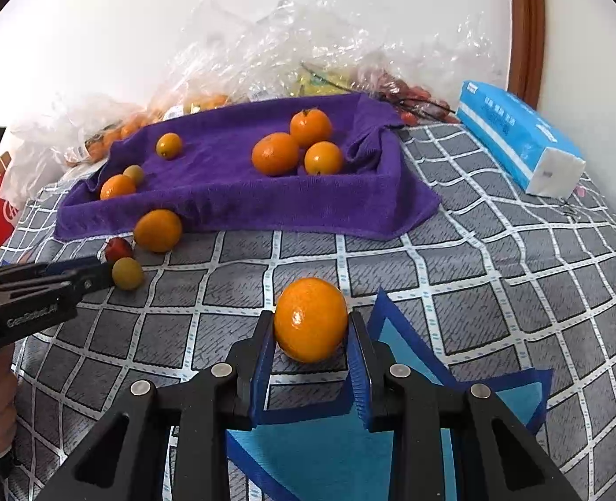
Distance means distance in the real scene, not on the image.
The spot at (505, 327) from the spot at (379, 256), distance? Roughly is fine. Straight line: 84 mm.
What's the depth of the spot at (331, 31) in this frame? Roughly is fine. It's roughly 277 mm from the lens.
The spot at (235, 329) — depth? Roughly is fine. Somewhere near 136 mm.
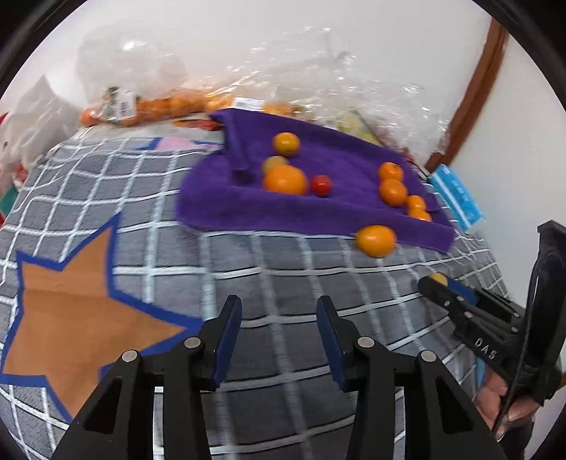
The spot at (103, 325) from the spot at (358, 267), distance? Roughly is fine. Straight line: 209 mm.
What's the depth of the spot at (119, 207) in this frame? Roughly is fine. It's roughly 154 mm from the lens.
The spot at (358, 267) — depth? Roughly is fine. Somewhere near 191 mm.
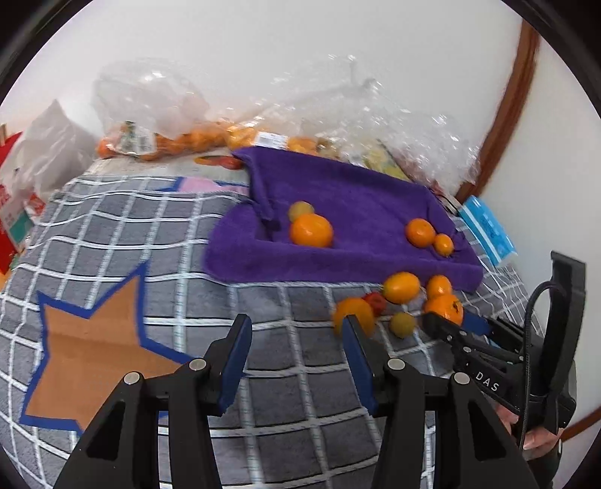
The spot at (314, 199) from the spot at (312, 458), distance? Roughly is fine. Straight line: 280 mm.
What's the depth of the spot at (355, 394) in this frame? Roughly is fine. It's roughly 143 mm from the lens.
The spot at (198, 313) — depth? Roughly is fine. Somewhere near 153 mm.
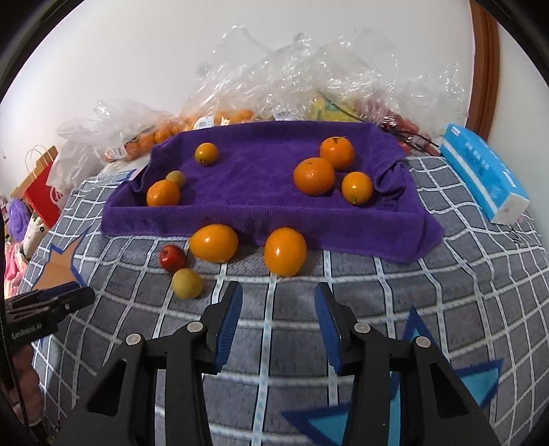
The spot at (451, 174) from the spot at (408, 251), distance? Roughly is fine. Straight line: 178 mm.
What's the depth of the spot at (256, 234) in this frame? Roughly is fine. It's roughly 171 mm from the lens.
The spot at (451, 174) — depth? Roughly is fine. Somewhere near 213 mm.
